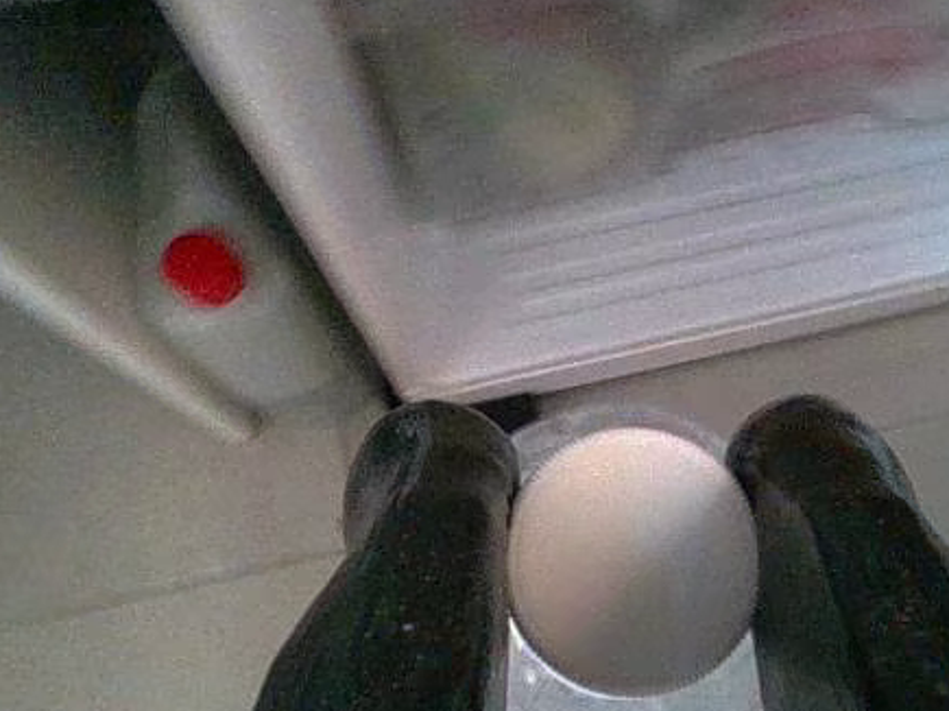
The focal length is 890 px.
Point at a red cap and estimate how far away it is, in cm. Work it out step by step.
Location: (199, 264)
Endpoints: (176, 238), (235, 297)
Size in the image = sqrt((235 - 176)**2 + (297 - 238)**2) = 83 px
True size ~ 4.2 cm
Depth = focal length * true size / size in the image = 890 * 4.2 / 83 = 45.0 cm
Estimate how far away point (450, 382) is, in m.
0.616
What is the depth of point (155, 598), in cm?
67.6
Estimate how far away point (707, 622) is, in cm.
8.7
